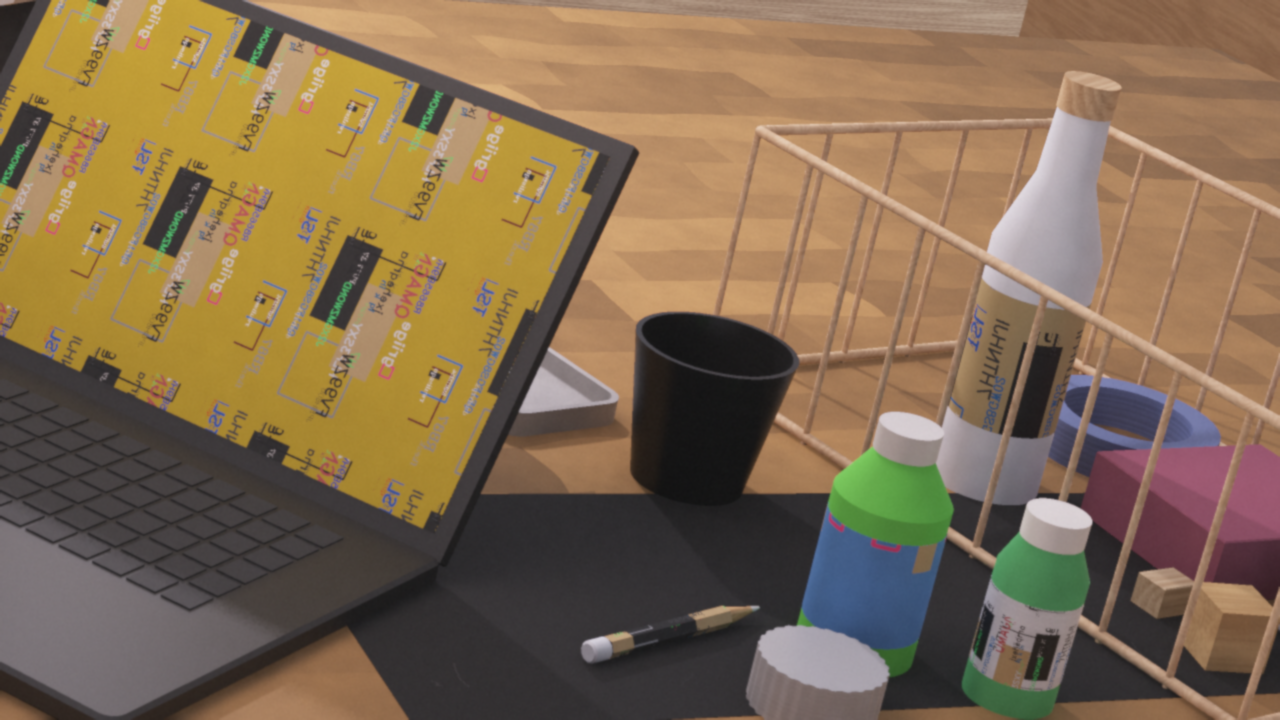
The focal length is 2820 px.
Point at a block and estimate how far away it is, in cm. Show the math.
Location: (1162, 592)
Edge pixels: (1135, 584), (1188, 600)
Apparent size = sqrt((1188 - 1135)^2 + (600 - 584)^2) = 55 px
True size: about 2.7 cm
Distance from the camera = focal length * true size / apparent size = 2820 * 2.7 / 55 = 138.4 cm
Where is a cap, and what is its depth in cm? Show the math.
Location: (815, 676)
Edge pixels: (751, 672), (887, 672)
Apparent size = 887 - 751 = 136 px
True size: about 6.1 cm
Distance from the camera = focal length * true size / apparent size = 2820 * 6.1 / 136 = 126.5 cm
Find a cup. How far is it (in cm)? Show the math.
Location: (701, 410)
Edge pixels: (633, 399), (774, 419)
Apparent size = sqrt((774 - 633)^2 + (419 - 399)^2) = 142 px
True size: about 7.2 cm
Distance from the camera = focal length * true size / apparent size = 2820 * 7.2 / 142 = 143.0 cm
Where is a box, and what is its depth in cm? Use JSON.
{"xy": [1193, 510], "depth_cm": 146.2}
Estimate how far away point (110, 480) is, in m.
1.288
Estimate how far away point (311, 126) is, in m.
1.365
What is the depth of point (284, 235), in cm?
135.5
